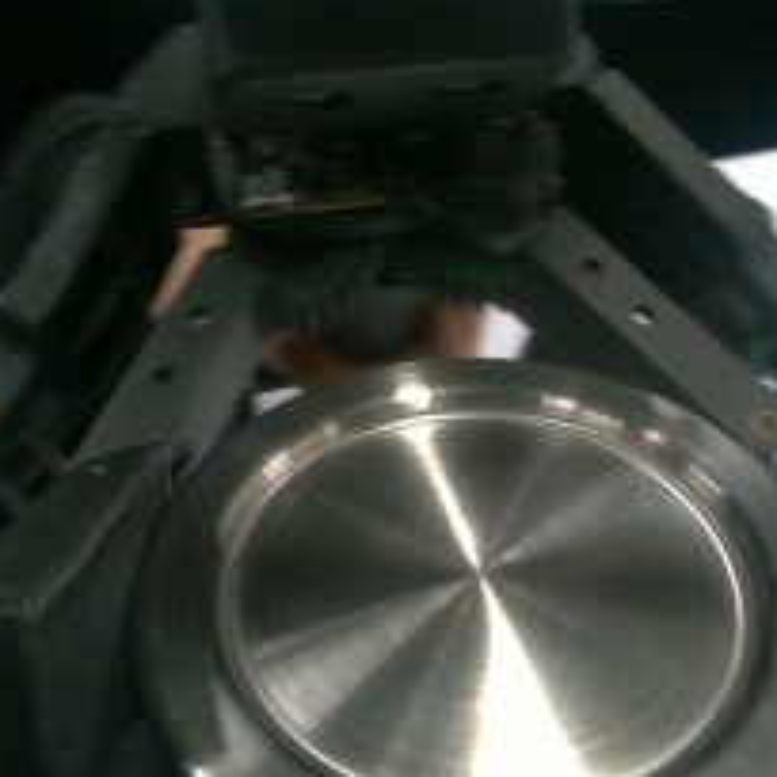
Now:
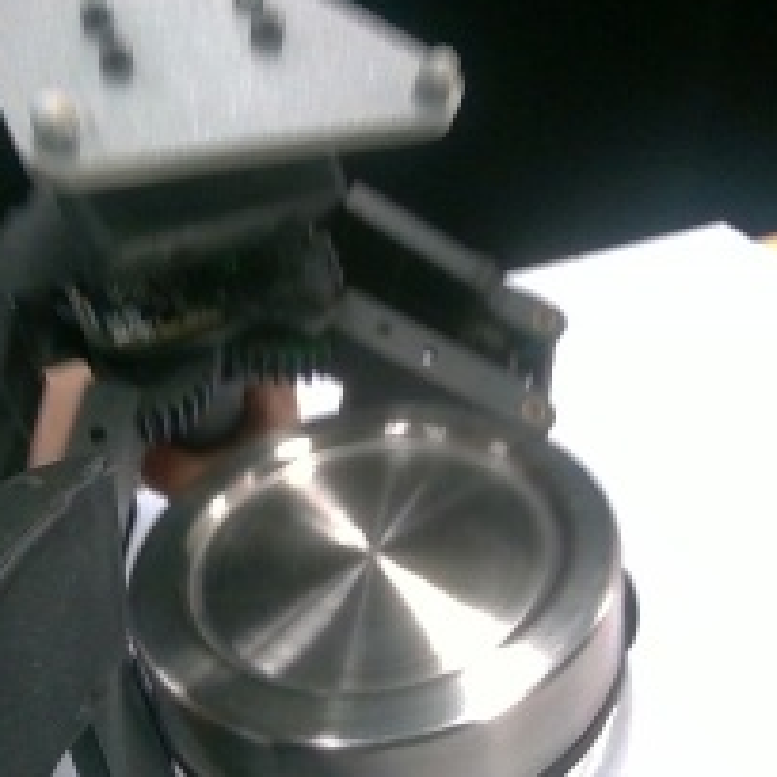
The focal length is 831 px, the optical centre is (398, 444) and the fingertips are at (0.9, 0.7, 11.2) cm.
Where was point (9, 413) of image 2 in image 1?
[119, 267]
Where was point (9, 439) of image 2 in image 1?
[114, 296]
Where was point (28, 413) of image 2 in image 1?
[146, 270]
